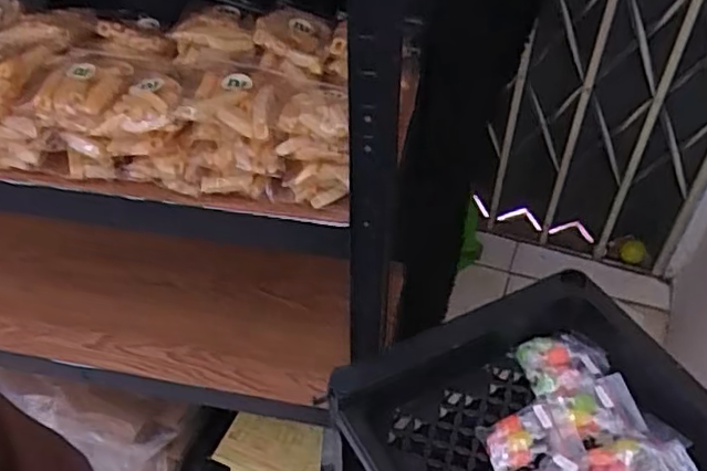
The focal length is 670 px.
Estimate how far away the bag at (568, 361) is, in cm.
57.7
